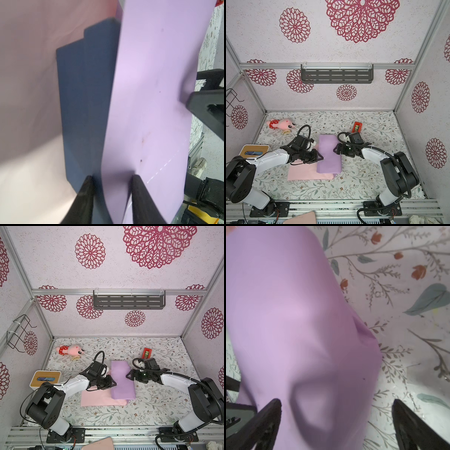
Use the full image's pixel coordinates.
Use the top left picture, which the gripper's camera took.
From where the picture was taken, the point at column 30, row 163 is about 11.4 cm away.
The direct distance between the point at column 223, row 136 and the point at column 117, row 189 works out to 10.4 cm.
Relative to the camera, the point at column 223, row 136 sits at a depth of 11.1 cm.
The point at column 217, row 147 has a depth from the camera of 59.8 cm.
